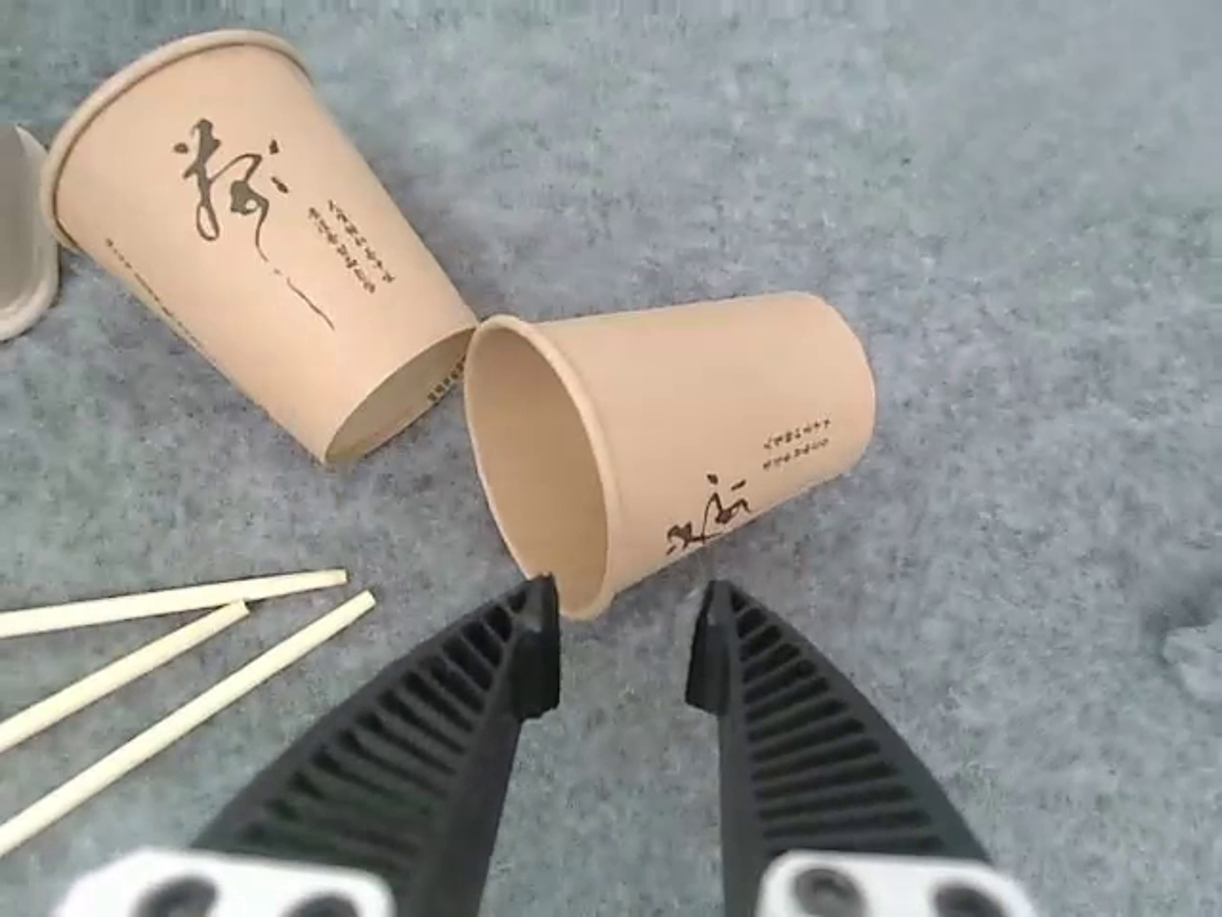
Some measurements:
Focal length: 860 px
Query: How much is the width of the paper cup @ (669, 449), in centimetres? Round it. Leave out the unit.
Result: 6
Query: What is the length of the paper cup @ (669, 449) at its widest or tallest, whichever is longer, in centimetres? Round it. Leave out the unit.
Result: 10
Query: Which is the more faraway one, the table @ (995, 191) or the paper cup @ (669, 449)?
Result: table
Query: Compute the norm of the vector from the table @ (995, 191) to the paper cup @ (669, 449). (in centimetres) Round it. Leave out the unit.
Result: 21
